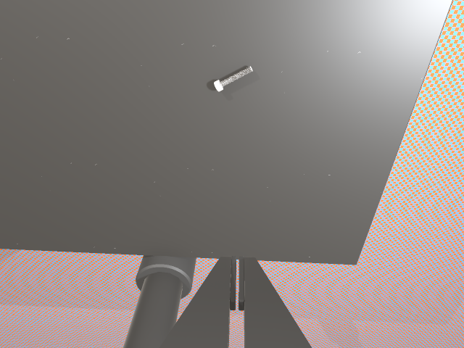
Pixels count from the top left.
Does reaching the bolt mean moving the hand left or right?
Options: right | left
left
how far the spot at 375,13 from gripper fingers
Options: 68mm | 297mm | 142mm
297mm
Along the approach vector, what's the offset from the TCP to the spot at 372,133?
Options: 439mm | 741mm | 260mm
260mm
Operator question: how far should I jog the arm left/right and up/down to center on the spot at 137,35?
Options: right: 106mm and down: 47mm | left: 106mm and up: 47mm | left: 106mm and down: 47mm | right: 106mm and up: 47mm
left: 106mm and up: 47mm
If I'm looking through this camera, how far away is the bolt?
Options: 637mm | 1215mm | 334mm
334mm
